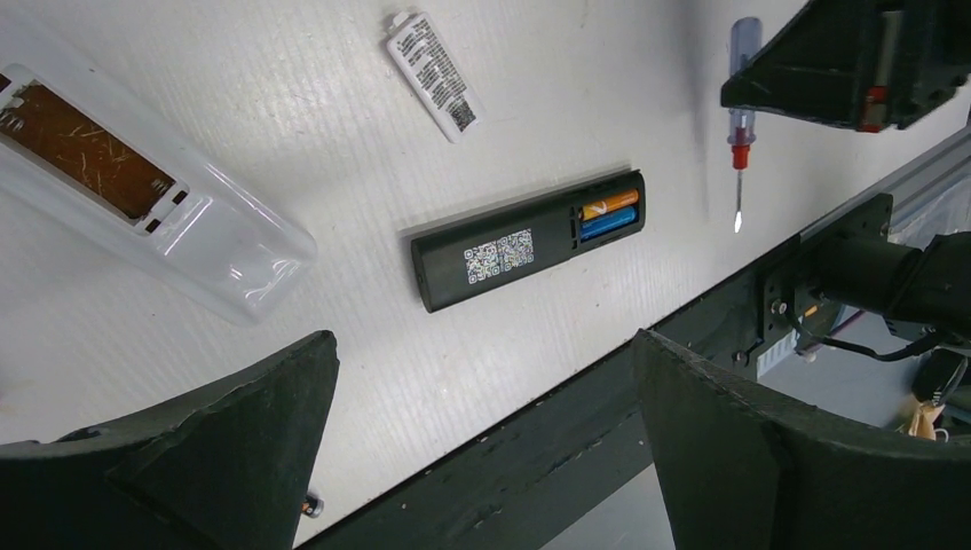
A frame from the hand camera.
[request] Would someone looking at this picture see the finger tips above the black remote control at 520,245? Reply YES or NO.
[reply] NO
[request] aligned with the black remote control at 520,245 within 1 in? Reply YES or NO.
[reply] NO
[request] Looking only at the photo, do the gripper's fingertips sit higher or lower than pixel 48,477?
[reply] higher
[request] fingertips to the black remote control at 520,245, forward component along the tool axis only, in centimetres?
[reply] approximately 10 cm
